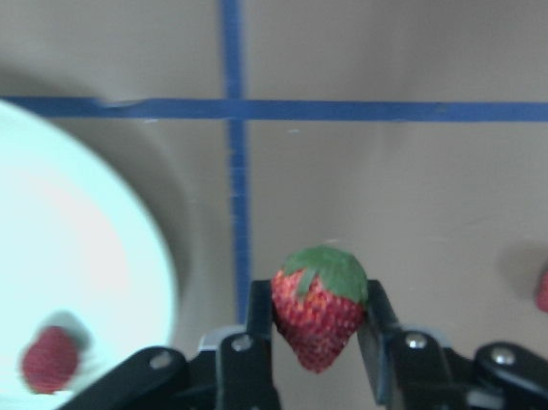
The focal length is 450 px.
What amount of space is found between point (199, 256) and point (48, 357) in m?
0.098

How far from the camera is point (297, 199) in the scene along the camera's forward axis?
0.784ft

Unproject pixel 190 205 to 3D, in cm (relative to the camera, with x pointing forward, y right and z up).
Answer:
(23.8, -4.4, 0.0)

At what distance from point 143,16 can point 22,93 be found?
6.7cm

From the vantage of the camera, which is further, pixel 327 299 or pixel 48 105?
pixel 48 105

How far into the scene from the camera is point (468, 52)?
208mm

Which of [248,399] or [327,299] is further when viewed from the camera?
[327,299]

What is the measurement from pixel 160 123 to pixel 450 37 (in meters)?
0.142

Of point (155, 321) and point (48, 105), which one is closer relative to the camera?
point (48, 105)

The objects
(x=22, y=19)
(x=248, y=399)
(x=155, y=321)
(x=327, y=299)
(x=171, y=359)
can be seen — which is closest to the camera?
(x=248, y=399)

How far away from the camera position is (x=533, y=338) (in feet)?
0.946

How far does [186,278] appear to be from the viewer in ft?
0.848

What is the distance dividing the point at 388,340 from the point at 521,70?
6.47 inches

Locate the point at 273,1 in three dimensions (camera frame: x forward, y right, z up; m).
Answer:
(0.196, 0.000, 0.089)

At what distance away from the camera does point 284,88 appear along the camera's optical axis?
21.3 cm

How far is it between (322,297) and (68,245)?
16.4 centimetres

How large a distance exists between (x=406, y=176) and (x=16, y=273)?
21.5cm

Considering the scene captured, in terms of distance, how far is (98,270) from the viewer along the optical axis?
24.7 cm

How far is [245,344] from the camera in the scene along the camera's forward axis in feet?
0.367

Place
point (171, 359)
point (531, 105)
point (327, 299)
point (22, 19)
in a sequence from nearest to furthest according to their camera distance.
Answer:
1. point (171, 359)
2. point (327, 299)
3. point (22, 19)
4. point (531, 105)

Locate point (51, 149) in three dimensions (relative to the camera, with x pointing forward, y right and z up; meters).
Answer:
(0.207, -0.101, 0.026)

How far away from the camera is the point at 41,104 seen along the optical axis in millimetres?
212

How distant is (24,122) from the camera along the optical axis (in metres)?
0.194
